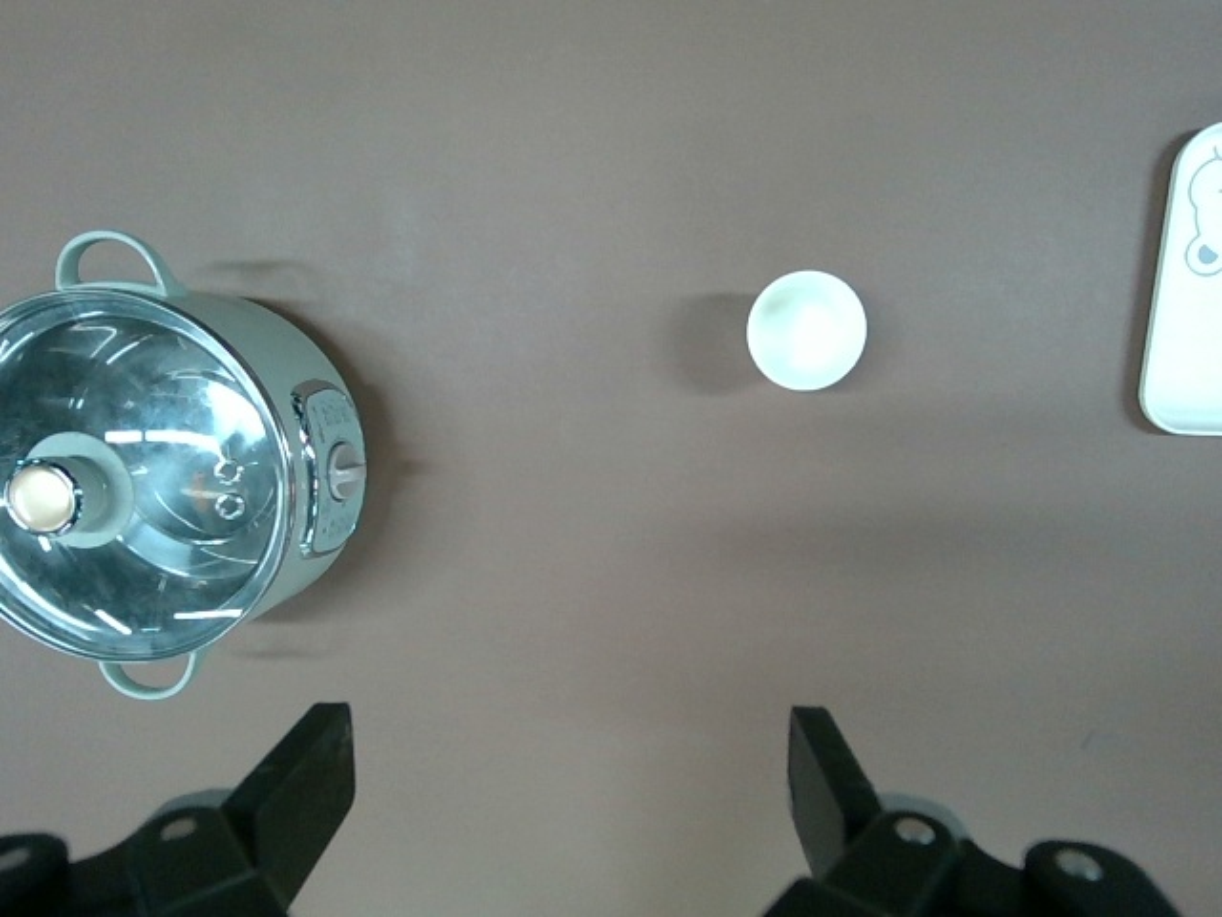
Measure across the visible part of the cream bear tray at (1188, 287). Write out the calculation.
Real span ≈ 20.3 cm
Opposite edges: (1179, 151), (1179, 434)
Apparent span = 434 - 151 = 283 px
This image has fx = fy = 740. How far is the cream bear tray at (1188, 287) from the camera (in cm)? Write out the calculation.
Distance = focal length · real span / apparent span = 740 · 20.3 / 283 = 53.1 cm
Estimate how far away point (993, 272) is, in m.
0.549
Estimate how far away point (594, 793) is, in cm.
63.0
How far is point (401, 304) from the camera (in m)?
0.575
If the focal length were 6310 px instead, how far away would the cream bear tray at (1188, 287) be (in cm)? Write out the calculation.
Distance = focal length · real span / apparent span = 6310 · 20.3 / 283 = 452.6 cm
